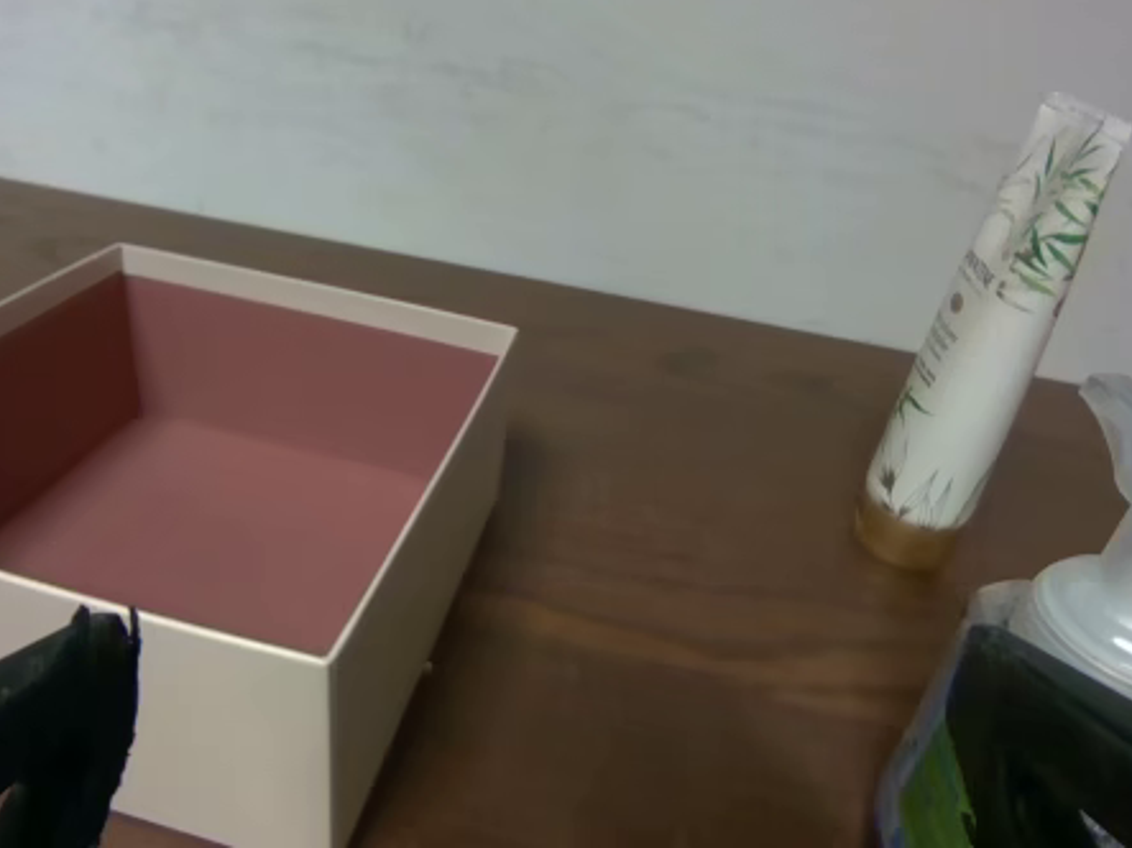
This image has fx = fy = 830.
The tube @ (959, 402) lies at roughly 0.335 meters from the camera.
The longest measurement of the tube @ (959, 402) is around 0.205 meters.
